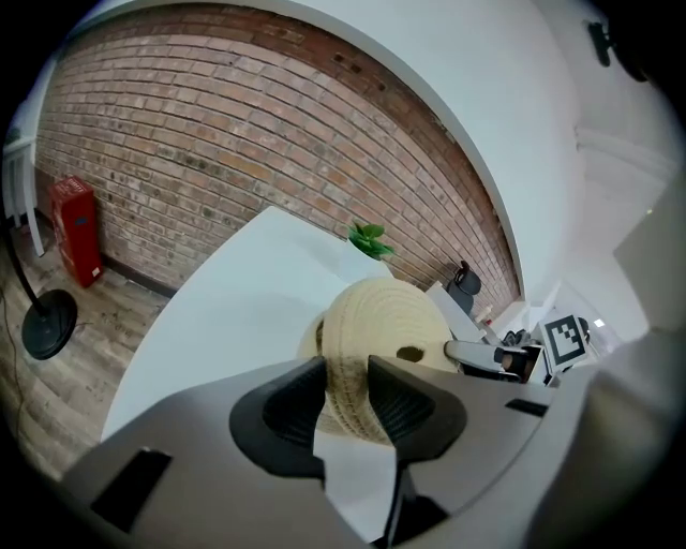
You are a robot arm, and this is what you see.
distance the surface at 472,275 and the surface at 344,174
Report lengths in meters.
0.934
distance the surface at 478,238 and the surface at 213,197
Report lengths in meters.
1.490
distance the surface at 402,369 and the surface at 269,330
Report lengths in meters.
0.187
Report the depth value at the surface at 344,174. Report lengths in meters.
0.574
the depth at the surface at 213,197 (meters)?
0.507
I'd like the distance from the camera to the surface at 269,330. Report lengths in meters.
0.208
